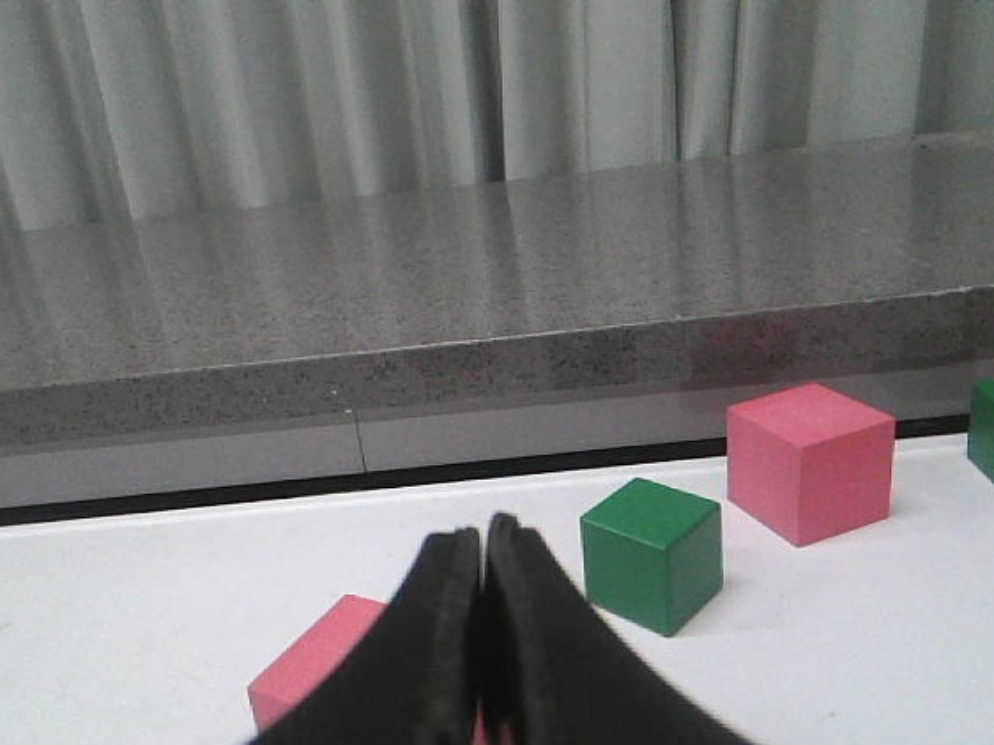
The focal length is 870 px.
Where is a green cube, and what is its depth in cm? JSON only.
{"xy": [653, 552], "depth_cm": 39.1}
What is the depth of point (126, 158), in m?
1.110
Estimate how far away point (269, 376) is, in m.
0.540
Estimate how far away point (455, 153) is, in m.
1.139
